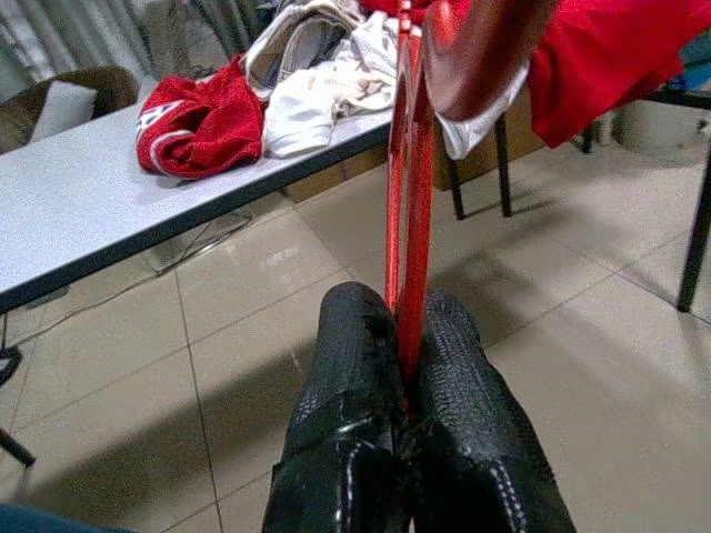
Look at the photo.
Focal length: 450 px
How much greater is the camera distance to point [218, 500] than to point [310, 38] in inches? -> about 15.8 inches
How much greater is the camera distance to point [134, 511] than to point [159, 203] in inches? -> about 21.7 inches
How much greater is the camera distance to point [27, 475] than to point [181, 99] in inches? -> about 21.0 inches
what depth is point [213, 102] at
I need it in inches. -> about 21.9 inches
In the actual world, point [218, 500] is how far from point [310, 38] in inches? -> about 35.2 inches
How much is the distance from point [27, 475] to point [134, 511] in inches? -> about 15.4 inches
What distance is there between point [181, 99] and point [213, 102] in inches? -> about 3.1 inches
